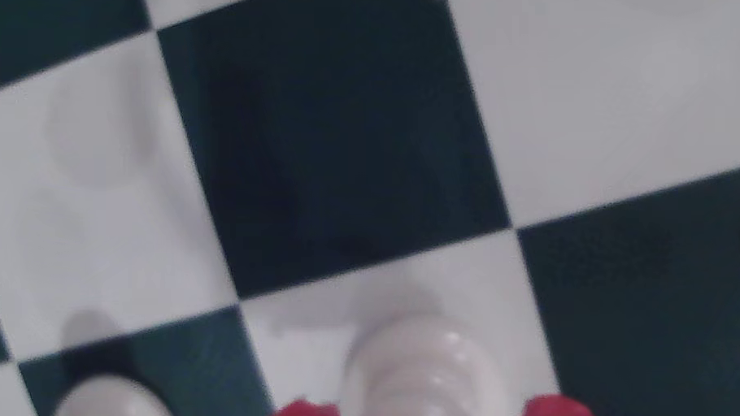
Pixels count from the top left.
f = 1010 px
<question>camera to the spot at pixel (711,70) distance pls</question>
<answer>~11.8cm</answer>
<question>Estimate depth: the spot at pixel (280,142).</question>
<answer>~12.6cm</answer>
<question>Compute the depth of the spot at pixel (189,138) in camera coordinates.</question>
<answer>~12.8cm</answer>
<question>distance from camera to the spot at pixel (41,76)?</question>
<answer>~12.9cm</answer>
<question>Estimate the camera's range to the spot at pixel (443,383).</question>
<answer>~11.6cm</answer>
